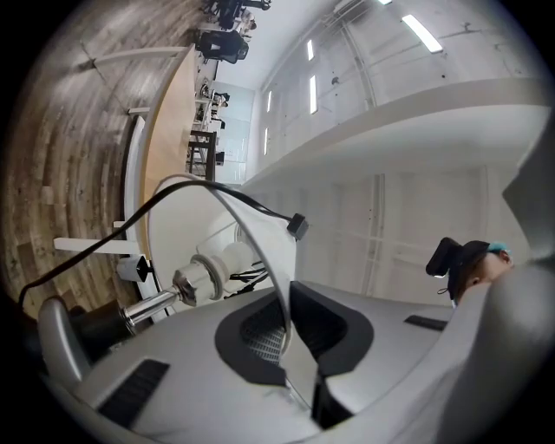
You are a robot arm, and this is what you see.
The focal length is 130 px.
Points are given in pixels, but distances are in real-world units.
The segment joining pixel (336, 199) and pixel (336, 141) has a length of 1.946 m.
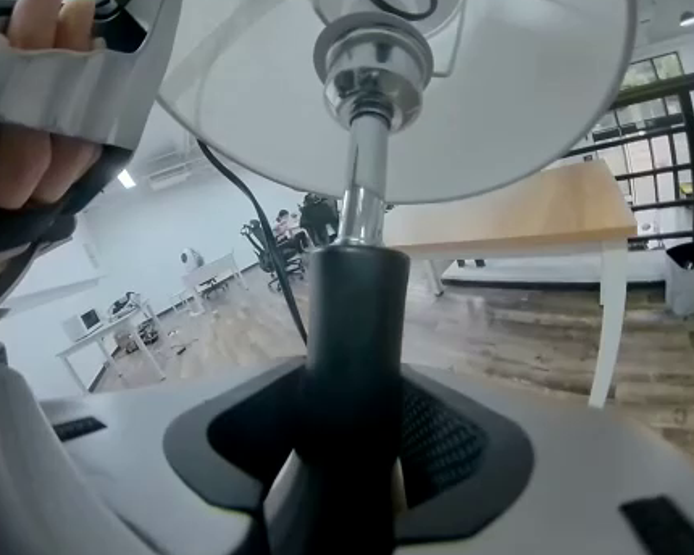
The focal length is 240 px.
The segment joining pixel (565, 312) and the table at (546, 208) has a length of 0.928 m.
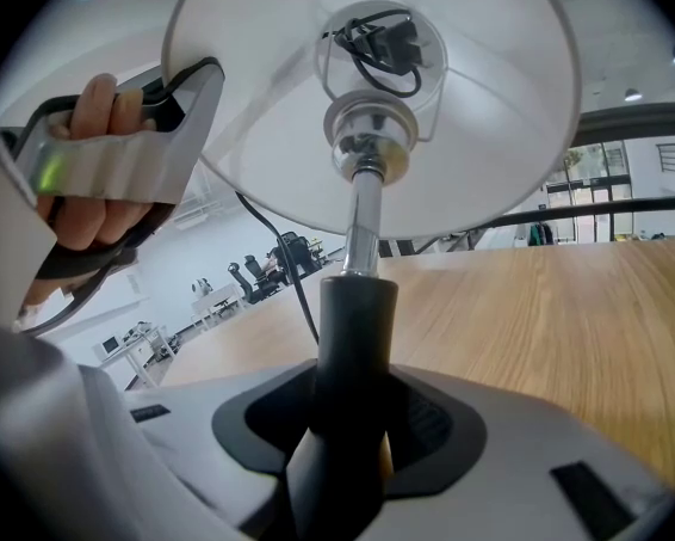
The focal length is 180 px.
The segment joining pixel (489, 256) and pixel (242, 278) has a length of 3.395 m.
